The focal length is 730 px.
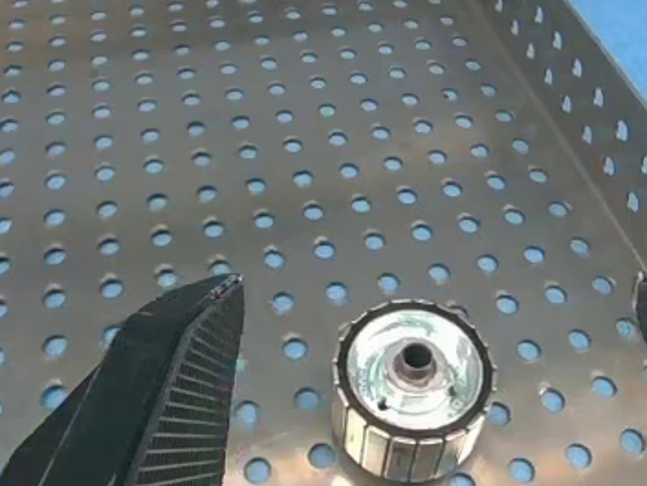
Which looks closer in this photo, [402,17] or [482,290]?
[482,290]

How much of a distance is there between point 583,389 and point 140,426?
17.3 centimetres

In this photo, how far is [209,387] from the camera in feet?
0.284

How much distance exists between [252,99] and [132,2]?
82 millimetres

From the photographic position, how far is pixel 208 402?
8.6 cm

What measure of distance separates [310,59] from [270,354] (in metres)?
0.139

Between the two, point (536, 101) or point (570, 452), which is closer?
point (570, 452)

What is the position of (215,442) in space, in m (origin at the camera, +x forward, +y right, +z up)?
(0.089, -0.013, -0.024)

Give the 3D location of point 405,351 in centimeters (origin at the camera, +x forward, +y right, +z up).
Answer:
(18.2, 2.1, -2.7)

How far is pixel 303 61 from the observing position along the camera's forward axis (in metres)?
0.298

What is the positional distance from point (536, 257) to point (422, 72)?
98 millimetres

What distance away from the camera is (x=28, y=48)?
0.974 feet

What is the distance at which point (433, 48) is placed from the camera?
306 millimetres

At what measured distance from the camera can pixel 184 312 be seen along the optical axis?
0.280 feet

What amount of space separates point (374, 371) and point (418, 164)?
107mm

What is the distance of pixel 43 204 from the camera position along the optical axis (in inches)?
9.81

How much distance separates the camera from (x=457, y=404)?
17.7 centimetres

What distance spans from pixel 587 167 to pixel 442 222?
0.060m

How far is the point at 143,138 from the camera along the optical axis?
272 mm

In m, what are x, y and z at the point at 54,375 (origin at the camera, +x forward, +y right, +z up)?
(0.212, -0.077, -0.038)

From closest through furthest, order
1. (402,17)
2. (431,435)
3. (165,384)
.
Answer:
(165,384) → (431,435) → (402,17)

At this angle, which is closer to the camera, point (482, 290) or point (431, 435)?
point (431, 435)

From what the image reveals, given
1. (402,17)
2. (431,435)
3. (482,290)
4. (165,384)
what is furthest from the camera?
(402,17)
